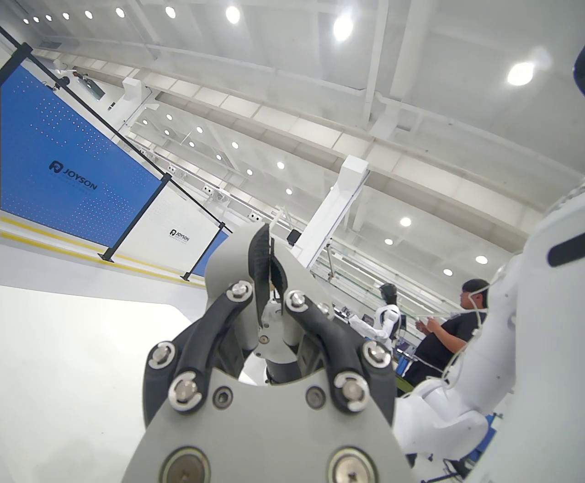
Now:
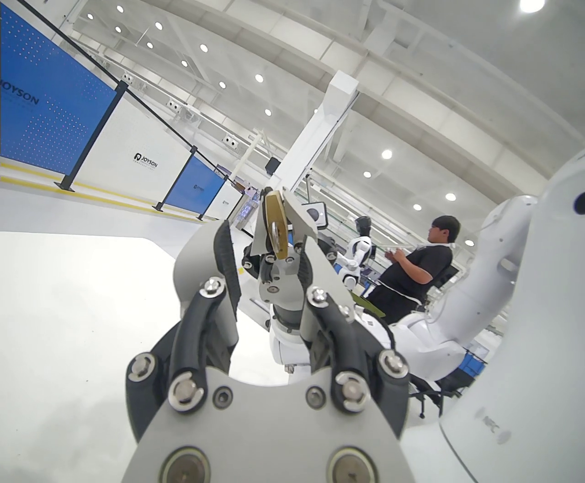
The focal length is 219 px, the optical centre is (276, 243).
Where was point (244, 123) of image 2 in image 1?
[268, 201]
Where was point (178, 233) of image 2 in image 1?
[201, 302]
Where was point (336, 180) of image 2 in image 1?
[357, 249]
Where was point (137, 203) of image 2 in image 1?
[167, 273]
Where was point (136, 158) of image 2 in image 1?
[171, 233]
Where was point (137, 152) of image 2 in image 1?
[173, 229]
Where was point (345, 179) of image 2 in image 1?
[367, 247]
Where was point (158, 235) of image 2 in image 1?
[182, 304]
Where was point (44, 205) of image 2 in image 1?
[85, 273]
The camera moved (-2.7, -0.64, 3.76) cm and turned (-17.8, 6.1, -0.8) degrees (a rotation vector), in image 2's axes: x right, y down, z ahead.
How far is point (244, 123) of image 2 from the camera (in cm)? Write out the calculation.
Match in image 1: (268, 201)
Lens distortion: small
Without the rotation = (268, 201) rotated by (17.8, -6.1, 0.8) degrees = (243, 122)
Shift in x = 243 - 244 = -1 px, too small to triangulate
Depth ≈ 577.3 cm
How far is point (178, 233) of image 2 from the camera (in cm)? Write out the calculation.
Match in image 1: (201, 302)
Lens distortion: small
Without the rotation = (201, 302) rotated by (17.8, -6.1, 0.8) degrees = (176, 232)
Shift in x = 176 - 178 = -2 px, too small to triangulate
Depth ≈ 302.6 cm
